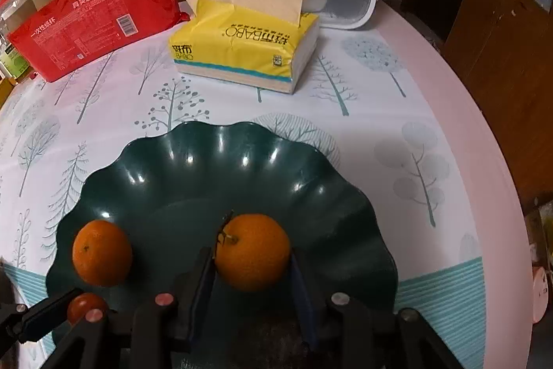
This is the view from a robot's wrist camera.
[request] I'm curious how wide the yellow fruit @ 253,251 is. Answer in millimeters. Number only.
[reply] 34
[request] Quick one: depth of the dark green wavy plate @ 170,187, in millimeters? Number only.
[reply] 169
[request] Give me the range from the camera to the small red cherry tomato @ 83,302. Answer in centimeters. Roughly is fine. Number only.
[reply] 11
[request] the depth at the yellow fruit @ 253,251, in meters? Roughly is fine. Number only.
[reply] 0.10
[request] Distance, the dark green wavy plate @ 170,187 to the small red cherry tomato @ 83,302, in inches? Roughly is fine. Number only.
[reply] 4
